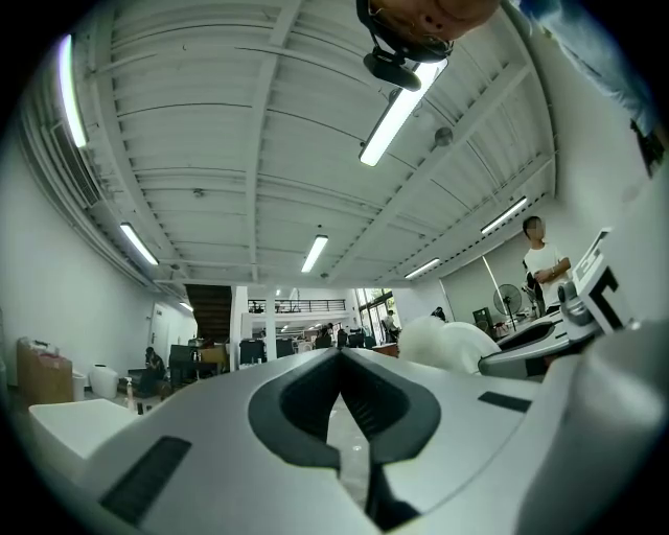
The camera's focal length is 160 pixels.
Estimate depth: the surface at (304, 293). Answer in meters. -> About 7.05 meters
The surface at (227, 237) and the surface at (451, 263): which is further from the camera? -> The surface at (451, 263)
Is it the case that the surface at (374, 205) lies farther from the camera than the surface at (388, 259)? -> No
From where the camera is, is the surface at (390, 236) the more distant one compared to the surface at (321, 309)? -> No
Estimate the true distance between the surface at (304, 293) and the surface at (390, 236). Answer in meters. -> About 5.00 meters
